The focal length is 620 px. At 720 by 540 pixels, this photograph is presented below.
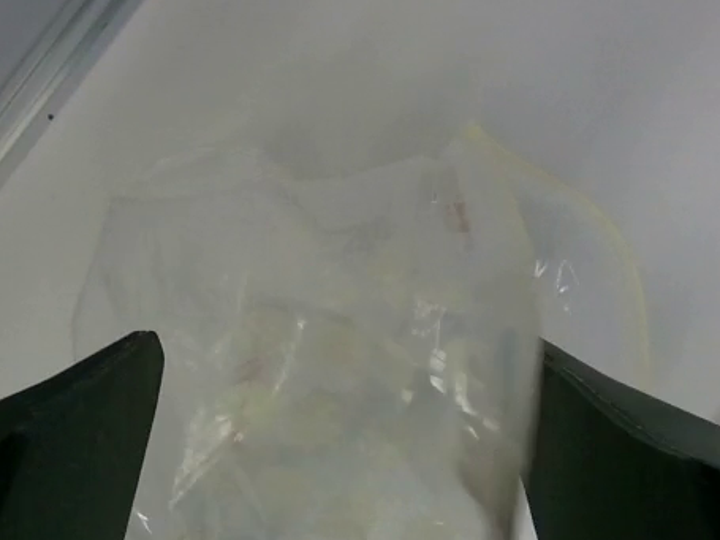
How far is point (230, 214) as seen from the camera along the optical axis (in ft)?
1.137

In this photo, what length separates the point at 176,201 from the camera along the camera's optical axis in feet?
1.157

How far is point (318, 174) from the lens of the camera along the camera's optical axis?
347 mm

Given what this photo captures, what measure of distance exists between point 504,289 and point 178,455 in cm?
19.5

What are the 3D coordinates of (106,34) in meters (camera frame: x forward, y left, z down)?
(0.371, 0.157, -0.146)

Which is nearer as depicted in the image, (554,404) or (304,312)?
(554,404)

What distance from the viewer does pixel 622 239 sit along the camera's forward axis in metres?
0.327

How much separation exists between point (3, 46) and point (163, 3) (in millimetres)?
118

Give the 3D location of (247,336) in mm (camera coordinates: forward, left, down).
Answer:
(332, 61, 36)

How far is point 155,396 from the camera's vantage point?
0.473ft

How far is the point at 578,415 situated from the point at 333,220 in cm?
24.5

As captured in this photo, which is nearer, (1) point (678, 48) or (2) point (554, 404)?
(2) point (554, 404)

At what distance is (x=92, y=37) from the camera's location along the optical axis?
0.374 meters

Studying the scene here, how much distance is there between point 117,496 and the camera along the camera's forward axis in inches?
4.64

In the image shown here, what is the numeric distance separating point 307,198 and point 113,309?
0.131 metres

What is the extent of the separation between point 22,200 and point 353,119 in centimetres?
20.9

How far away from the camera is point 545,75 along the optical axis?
1.106ft

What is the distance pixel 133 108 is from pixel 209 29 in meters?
0.065

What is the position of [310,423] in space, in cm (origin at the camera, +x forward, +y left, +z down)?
(32.0, 2.6, 8.0)

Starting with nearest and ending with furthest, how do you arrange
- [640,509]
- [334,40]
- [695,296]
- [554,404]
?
[640,509], [554,404], [695,296], [334,40]

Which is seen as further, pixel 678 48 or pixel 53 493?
pixel 678 48

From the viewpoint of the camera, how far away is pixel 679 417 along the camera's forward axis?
9.4cm

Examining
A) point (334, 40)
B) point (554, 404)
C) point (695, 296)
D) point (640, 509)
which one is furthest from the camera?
point (334, 40)
